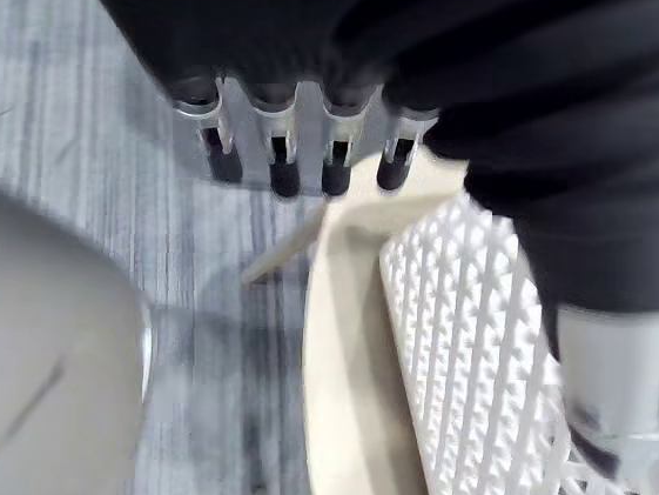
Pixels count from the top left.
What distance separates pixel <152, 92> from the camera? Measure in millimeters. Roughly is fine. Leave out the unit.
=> 649
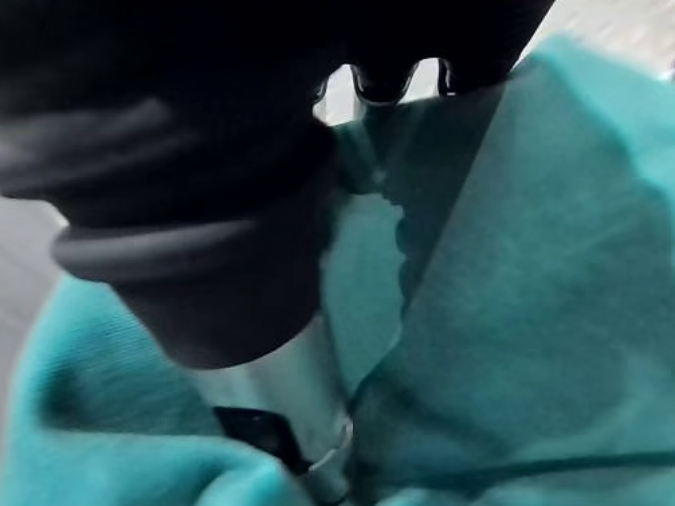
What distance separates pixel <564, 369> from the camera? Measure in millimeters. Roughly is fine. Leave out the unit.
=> 97
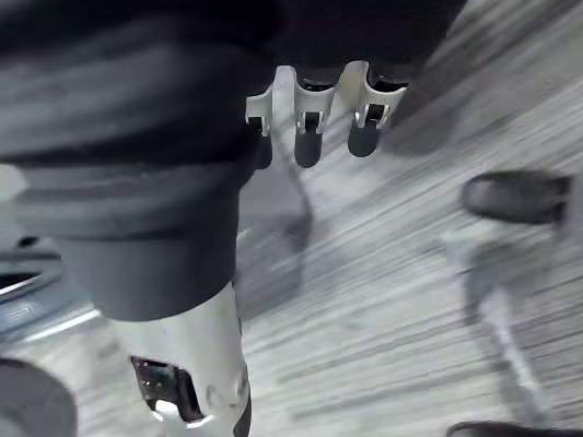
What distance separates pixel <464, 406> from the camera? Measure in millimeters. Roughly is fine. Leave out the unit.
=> 516
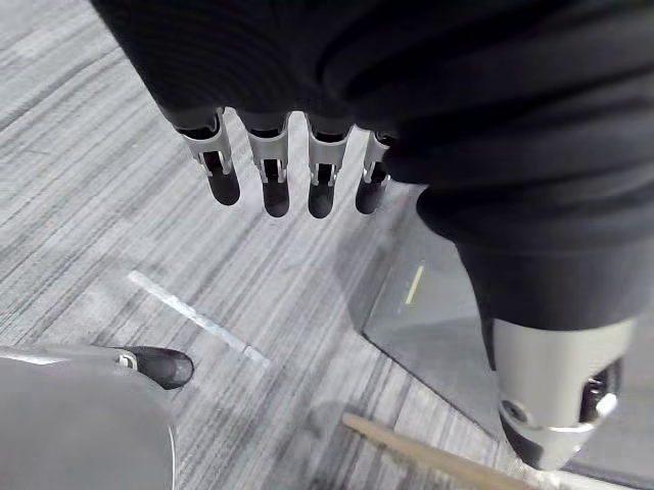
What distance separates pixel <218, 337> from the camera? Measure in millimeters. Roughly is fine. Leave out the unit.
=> 586
